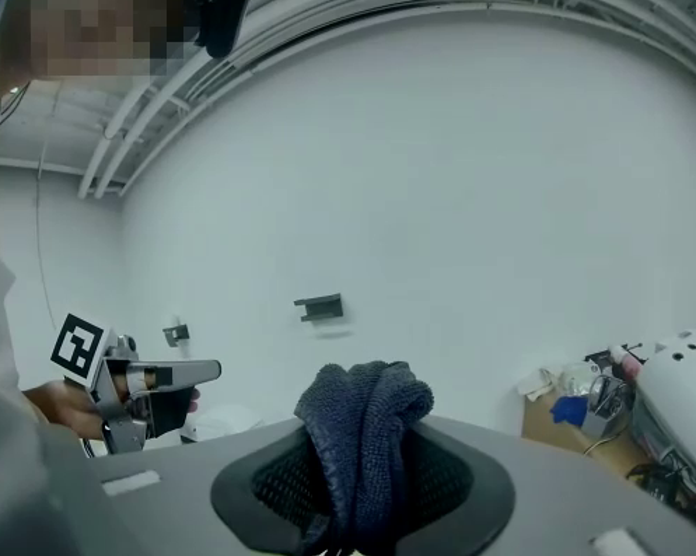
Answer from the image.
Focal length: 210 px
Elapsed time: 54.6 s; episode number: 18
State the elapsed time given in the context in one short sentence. The elapsed time is 54.6 s.
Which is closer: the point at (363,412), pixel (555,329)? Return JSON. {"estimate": "point at (363,412)"}
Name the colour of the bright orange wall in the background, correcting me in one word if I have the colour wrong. White
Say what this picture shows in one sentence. A wide-angle view of a white-walled room shows a dark blue cloth held at the bottom centre, a hand with a gripper device bearing a black-and-white marker on the left, and a cardboard box of assorted items on the right.
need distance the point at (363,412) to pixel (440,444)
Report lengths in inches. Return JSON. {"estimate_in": 1.3}
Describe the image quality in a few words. Slightly soft, with wide-angle distortion
